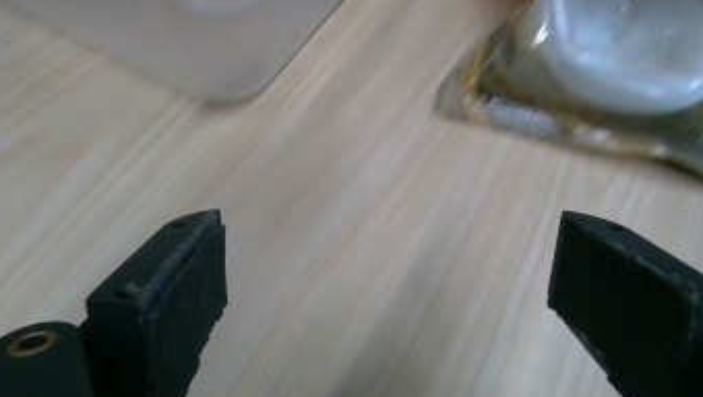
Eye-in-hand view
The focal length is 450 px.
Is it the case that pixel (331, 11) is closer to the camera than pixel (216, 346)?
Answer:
No
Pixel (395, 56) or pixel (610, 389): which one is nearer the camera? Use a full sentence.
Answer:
Of pixel (395, 56) and pixel (610, 389), the camera is closer to pixel (610, 389).
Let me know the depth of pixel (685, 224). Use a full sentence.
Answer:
The range from the camera to pixel (685, 224) is 17.4 cm.
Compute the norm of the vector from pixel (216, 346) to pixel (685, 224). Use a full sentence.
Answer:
Pixel (685, 224) lies at a distance from pixel (216, 346) of about 17.9 cm.
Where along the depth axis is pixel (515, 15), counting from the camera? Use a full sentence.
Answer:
As far as I can tell, pixel (515, 15) is 18.2 cm from the camera.
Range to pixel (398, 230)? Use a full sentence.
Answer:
Pixel (398, 230) lies at roughly 15.9 cm from the camera.
